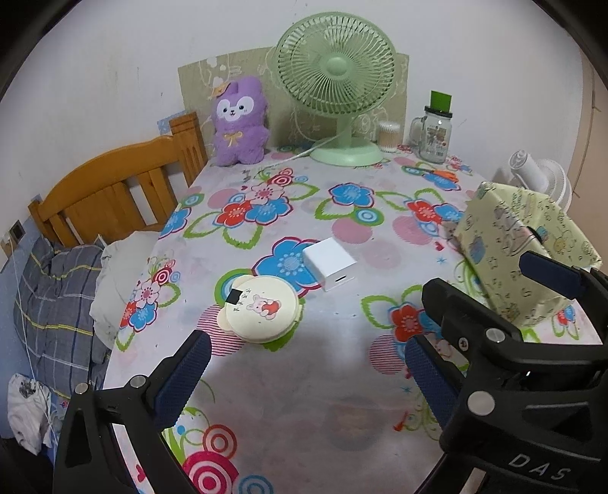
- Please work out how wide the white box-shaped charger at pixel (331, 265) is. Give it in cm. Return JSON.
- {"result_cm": 4.2}
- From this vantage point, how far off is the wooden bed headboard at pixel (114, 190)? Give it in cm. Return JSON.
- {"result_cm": 53.2}
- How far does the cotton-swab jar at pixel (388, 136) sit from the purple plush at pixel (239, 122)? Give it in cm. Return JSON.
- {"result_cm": 35.4}
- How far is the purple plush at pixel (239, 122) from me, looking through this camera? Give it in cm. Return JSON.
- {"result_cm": 42.3}
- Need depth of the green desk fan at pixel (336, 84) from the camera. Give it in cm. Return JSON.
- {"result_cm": 29.8}
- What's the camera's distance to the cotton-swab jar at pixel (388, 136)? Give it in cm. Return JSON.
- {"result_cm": 48.9}
